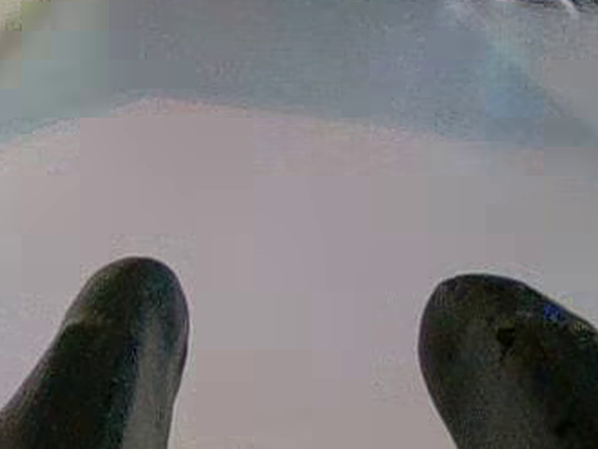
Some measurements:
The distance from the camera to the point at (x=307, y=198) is 295 mm.
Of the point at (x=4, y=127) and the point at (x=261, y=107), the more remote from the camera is the point at (x=261, y=107).
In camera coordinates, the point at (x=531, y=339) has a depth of 79 mm.
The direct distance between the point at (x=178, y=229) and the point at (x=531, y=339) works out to 193 mm.
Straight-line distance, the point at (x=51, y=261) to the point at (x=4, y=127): 115 mm.
